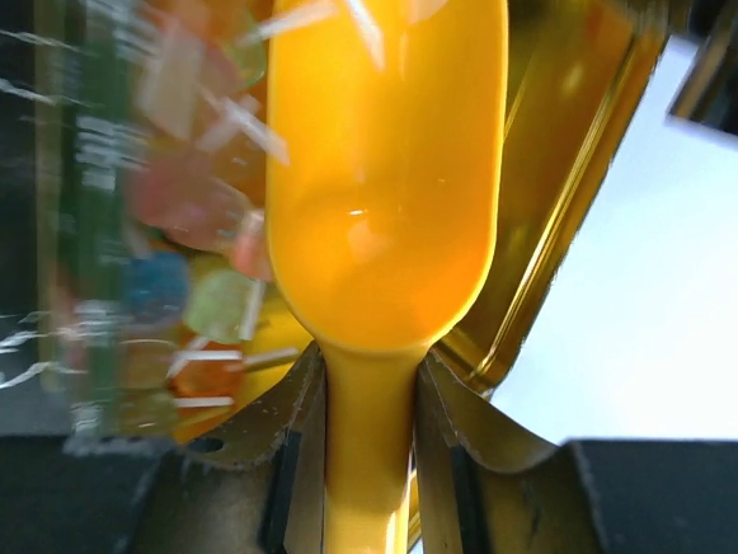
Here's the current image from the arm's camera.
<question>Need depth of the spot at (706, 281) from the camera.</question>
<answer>About 46.5 centimetres.</answer>
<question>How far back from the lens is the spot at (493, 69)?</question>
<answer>Somewhere near 11.5 centimetres.</answer>
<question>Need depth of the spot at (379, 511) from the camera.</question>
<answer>The spot at (379, 511) sits about 12.3 centimetres away.</answer>
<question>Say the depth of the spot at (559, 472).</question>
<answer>3.8 centimetres, roughly.</answer>
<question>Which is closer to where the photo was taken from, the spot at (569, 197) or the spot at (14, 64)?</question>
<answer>The spot at (14, 64), it seems.</answer>
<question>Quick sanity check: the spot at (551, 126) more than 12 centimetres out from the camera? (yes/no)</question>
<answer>yes</answer>
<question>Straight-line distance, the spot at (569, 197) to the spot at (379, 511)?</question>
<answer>The distance is about 14.0 centimetres.</answer>
